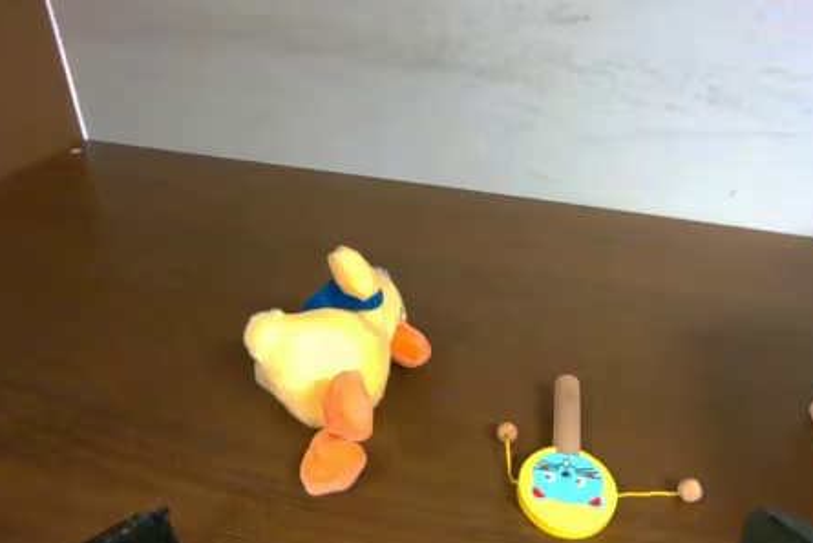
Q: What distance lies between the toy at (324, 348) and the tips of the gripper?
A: 0.22 m.
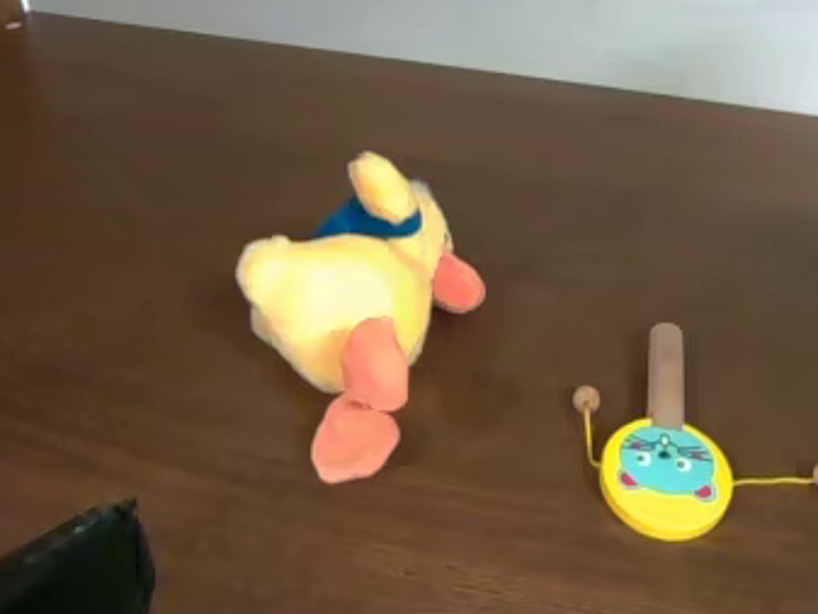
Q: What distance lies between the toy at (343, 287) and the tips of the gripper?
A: 0.22 m.
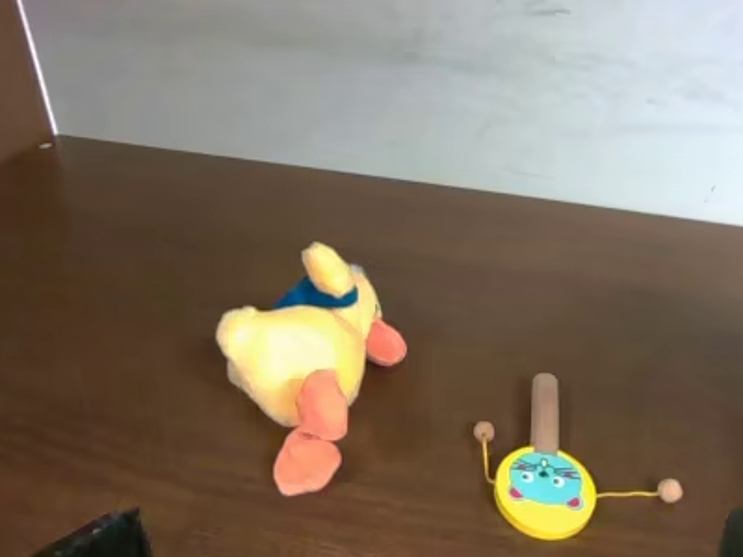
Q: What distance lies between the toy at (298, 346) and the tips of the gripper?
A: 0.22 m.
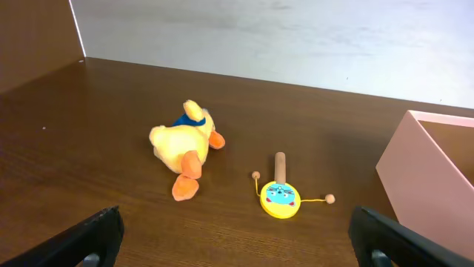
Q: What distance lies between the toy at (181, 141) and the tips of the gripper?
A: 0.22 m.
